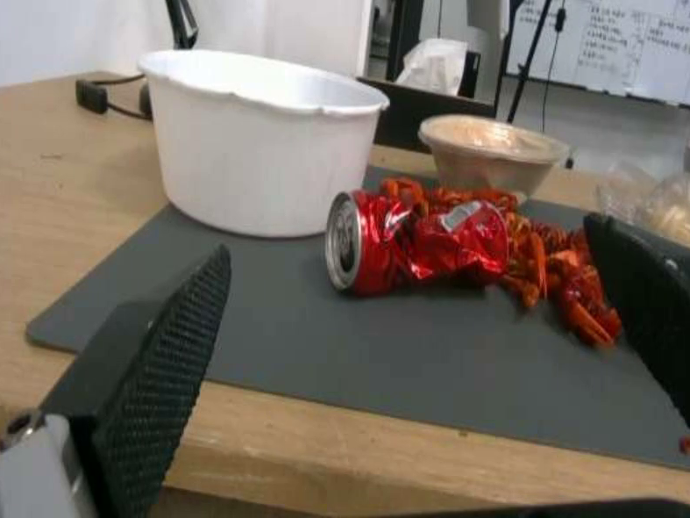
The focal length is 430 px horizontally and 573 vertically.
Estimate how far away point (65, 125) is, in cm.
49.9
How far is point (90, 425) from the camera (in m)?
0.065
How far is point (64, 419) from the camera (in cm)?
6.4
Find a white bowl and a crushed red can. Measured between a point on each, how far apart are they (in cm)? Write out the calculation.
White bowl: at (262, 139), depth ≈ 31.0 cm
Crushed red can: at (382, 247), depth ≈ 28.2 cm
Difference in the image plane ≈ 10.3 cm
Depth difference = 31.0 - 28.2 = 2.8 cm
Total distance = √(difference in the image plane² + depth difference²) = √(10.3² + 2.8²) = 10.7 cm
